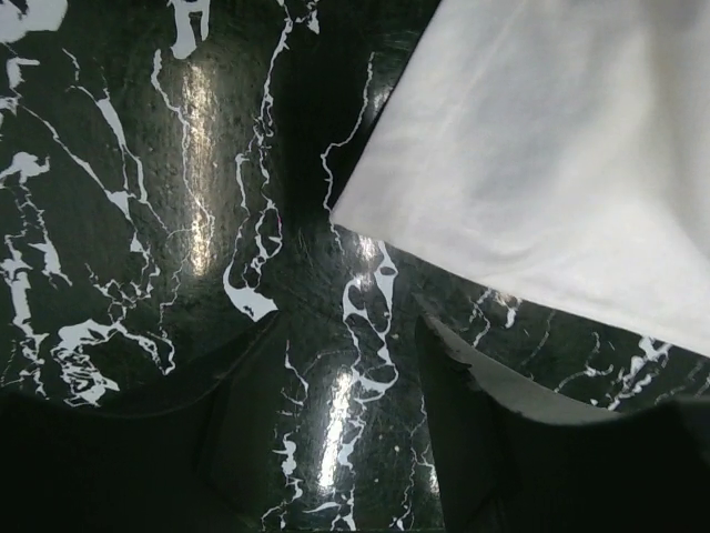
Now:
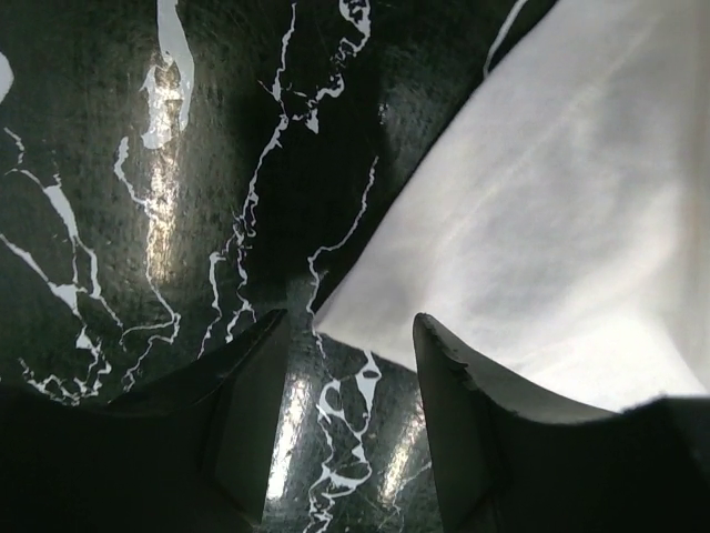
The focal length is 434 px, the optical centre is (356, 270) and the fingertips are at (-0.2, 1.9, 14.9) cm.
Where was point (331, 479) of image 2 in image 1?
[360, 382]
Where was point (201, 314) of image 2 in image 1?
[232, 215]
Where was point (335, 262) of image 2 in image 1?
[344, 157]
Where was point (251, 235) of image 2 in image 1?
[269, 135]
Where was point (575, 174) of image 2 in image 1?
[549, 40]
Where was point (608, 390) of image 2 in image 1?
[621, 283]
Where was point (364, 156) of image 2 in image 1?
[361, 52]
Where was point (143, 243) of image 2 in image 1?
[179, 148]
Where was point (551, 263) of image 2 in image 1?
[539, 135]
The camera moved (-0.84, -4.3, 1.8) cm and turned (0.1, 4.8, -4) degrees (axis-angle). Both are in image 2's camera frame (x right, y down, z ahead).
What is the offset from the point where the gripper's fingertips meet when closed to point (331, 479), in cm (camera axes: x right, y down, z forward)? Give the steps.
Match in image 1: (360, 382)
Lens distortion: small
With the camera's turn undone = (360, 382) rotated by (-0.1, -4.8, 4) degrees = (316, 382)
Parallax in y = 382 - 479 = -97 px
Pixels from centre = 382 - 270 = 112 px
Depth = (focal length · move down - pixels from centre · move ahead) / parallax = (434 · (-4.3) - 112 · 1.8) / (-97) = (-1866.2 - 201.6) / (-97) = -2067.8 / (-97) = 21.3 cm
Right of the camera = (x - centre x) · depth / focal length = (331 - 356) · 21.3 / 434 = -1.2 cm
Down from the camera = (y - centre y) · depth / focal length = (479 - 270) · 21.3 / 434 = 10.3 cm
From the fingertips = (right, down, depth) - fingertips = (-1.2, 10.3, 21.3) - (-0.2, 1.9, 14.9) = (-1.0, 8.4, 6.4) cm
If I closed now, would that point be between the fingertips? no
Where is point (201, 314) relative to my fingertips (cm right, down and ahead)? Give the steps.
Match in image 1: (232, 215)
Lens distortion: small
With the camera's turn undone = (232, 215) rotated by (-0.1, -4.8, 4) degrees = (196, 204)
Parallax in y = 204 - 314 = -110 px
Pixels from centre = 204 - 270 = -66 px
Depth = (focal length · move down - pixels from centre · move ahead) / parallax = (434 · (-4.3) - (-66) · 1.8) / (-110) = (-1866.2 - (-118.8)) / (-110) = -1747.4 / (-110) = 15.9 cm
Right of the camera = (x - centre x) · depth / focal length = (201 - 356) · 15.9 / 434 = -5.7 cm
Down from the camera = (y - centre y) · depth / focal length = (314 - 270) · 15.9 / 434 = 1.6 cm
From the fingertips = (right, down, depth) - fingertips = (-5.7, 1.6, 15.9) - (-0.2, 1.9, 14.9) = (-5.5, -0.3, 1.0) cm
If I closed now, would that point be between the fingertips? no
